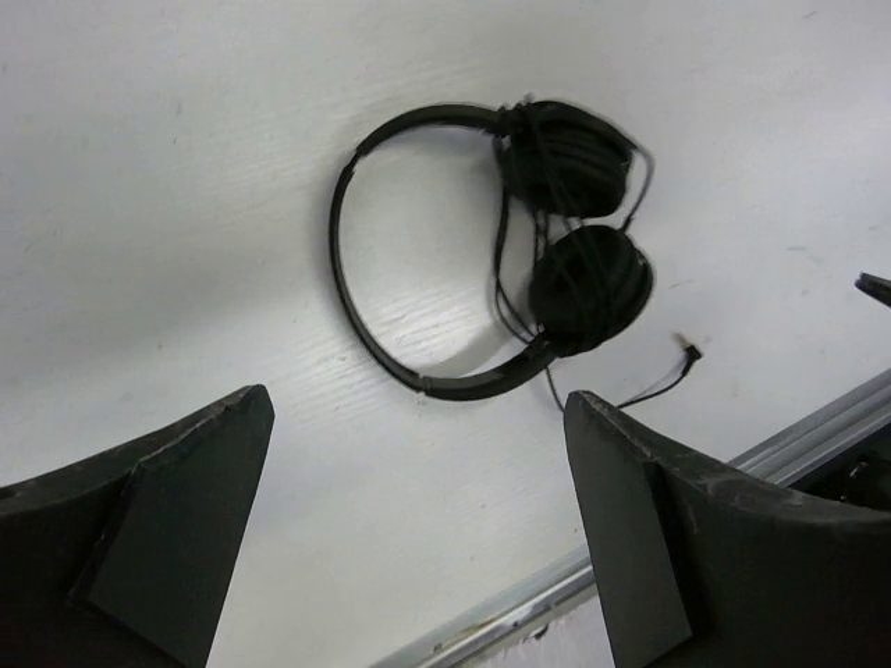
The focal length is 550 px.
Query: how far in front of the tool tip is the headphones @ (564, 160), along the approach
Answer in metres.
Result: 0.160m.
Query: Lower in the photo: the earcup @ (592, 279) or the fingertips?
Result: In the photo, the fingertips appear lower than the earcup @ (592, 279).
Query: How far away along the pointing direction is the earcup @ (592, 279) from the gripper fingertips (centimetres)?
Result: 12.9cm.
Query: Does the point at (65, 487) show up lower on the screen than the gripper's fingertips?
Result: Yes.
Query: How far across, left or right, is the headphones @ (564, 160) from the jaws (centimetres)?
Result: Approximately 6.9cm right.
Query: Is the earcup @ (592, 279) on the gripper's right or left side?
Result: Right, judging by the image.
